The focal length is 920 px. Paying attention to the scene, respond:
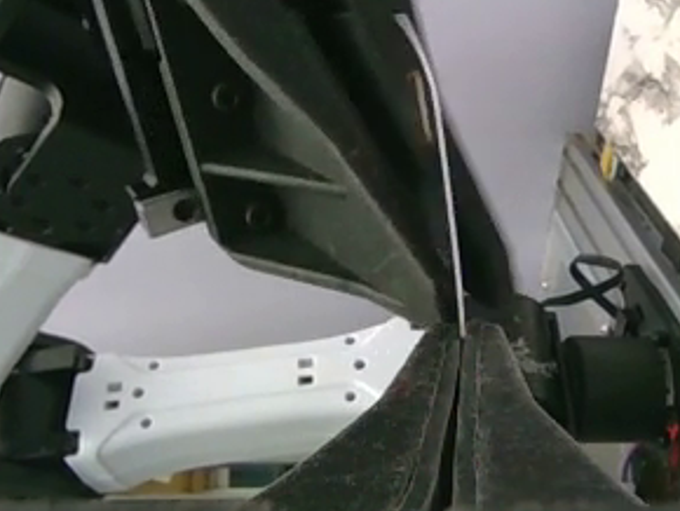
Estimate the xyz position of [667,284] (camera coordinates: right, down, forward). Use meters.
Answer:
(0.200, 0.019, 0.541)

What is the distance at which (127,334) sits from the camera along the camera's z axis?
2.829 ft

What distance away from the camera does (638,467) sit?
0.569 m

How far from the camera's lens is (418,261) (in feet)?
0.574

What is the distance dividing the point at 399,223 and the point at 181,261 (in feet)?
2.172

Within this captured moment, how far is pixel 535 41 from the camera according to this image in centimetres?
71.4

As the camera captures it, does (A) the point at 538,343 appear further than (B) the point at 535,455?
Yes

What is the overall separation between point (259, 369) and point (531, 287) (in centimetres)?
39.5

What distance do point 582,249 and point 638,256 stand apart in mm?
121

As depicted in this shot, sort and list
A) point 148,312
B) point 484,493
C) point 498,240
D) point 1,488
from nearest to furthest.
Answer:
point 484,493
point 498,240
point 1,488
point 148,312

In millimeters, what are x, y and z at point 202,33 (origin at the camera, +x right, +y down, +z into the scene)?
(-29, -49, 208)

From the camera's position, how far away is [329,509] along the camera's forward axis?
0.077 m

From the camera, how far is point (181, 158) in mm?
237

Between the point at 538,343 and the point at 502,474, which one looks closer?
the point at 502,474

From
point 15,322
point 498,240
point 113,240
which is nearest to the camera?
point 498,240

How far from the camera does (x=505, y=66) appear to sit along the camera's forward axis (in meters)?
0.725

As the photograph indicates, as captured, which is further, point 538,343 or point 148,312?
point 148,312

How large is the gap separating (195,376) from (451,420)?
1.386 ft

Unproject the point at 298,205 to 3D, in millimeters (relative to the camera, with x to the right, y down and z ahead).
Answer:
(-9, -12, 222)

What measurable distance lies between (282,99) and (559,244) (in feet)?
2.047

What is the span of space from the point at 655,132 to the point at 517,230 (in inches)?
9.65

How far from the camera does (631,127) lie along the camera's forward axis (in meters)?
0.611

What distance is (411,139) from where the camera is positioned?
18.2cm
